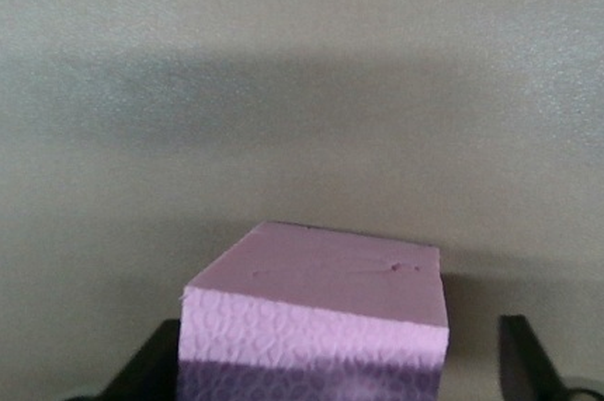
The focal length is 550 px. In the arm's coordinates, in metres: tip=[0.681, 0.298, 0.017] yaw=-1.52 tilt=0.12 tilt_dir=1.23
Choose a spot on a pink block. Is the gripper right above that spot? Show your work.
Pink block: pixel (315, 328)
Where the gripper would land: (346, 326)
Offset right in the picture ≈ 0.000 m
Offset up in the picture ≈ 0.018 m
Picture right, in the arm's axes = (cos(yaw), sin(yaw)) = (cos(-1.52), sin(-1.52)) = (0.051, -0.999)
Picture up, in the arm's axes = (-sin(yaw), cos(yaw)) = (0.999, 0.051)
Move = offset right × picture right + offset up × picture up = 0.000 × (0.051, -0.999) + 0.018 × (0.999, 0.051) = (0.018, 0.001) m
New position = tip + move = (0.681, 0.298) + (0.018, 0.001) = (0.699, 0.299) m
Distance to move = √(0.018² + 0.001²) = 0.018 m
Lined up (within 0.02 m)? 0.018 < 0.02, so yes
